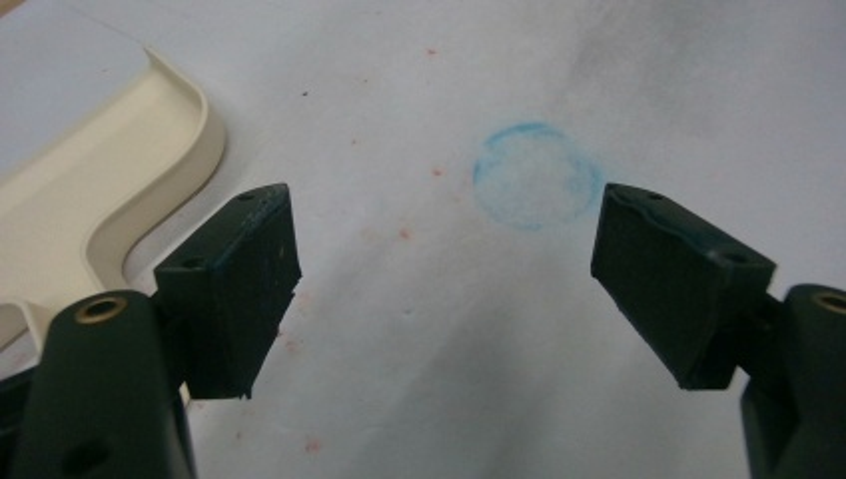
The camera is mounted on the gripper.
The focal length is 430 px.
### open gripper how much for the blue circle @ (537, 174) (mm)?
44 mm.

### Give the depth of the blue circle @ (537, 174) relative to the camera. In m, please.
0.162 m.

